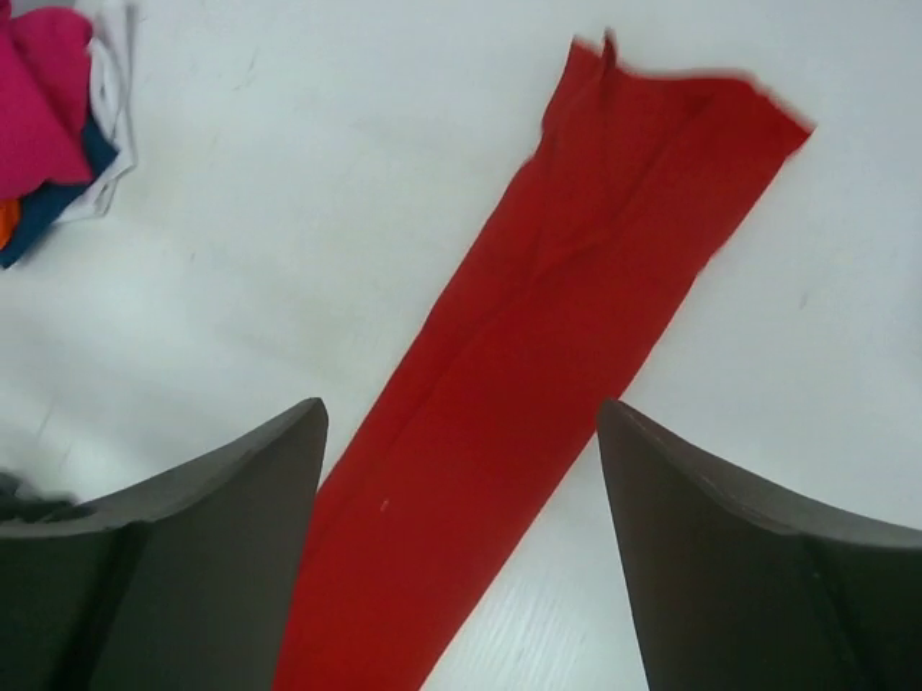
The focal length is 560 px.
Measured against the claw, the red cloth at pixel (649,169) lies right.
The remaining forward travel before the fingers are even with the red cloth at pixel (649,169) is 0.31 m.
